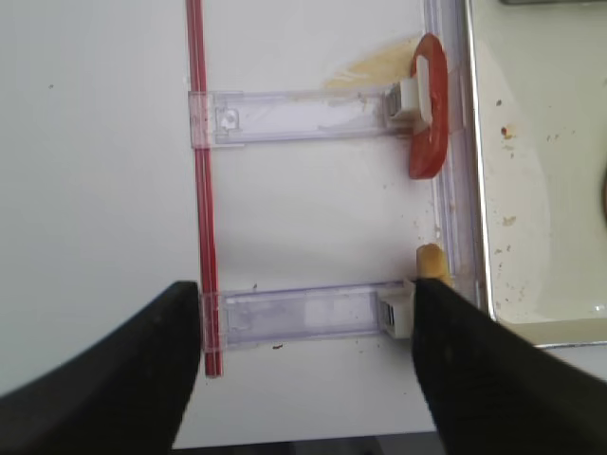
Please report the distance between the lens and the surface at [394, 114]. It's about 0.302 meters away.
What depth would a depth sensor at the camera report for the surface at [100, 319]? That's 0.318 meters.
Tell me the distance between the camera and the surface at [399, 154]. Approximately 0.325 meters.
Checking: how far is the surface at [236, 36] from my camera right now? The depth is 0.325 meters.
